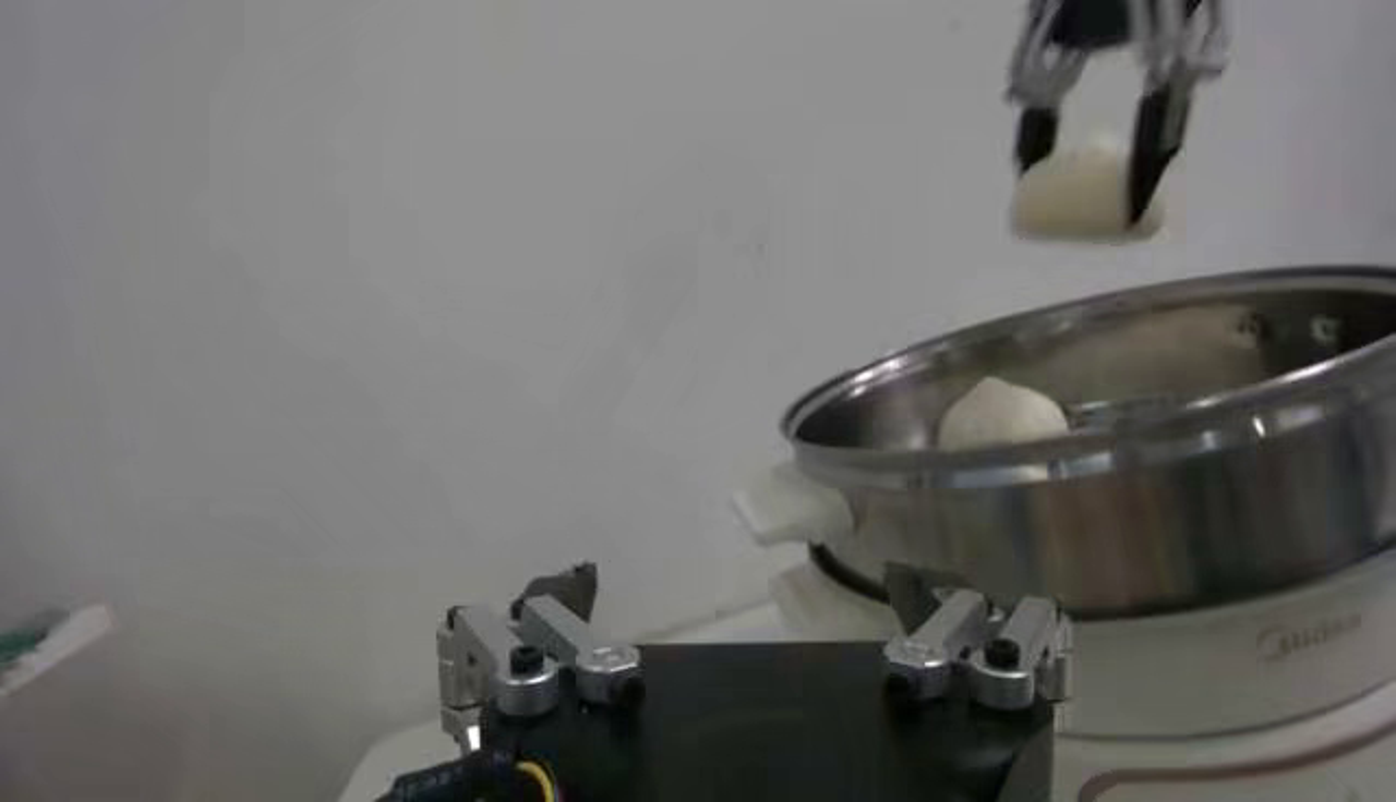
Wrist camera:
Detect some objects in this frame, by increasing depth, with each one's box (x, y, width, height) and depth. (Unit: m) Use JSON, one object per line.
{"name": "stainless steel steamer pot", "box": [781, 266, 615, 353], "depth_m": 0.236}
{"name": "white electric cooker base", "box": [772, 554, 624, 183], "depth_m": 0.253}

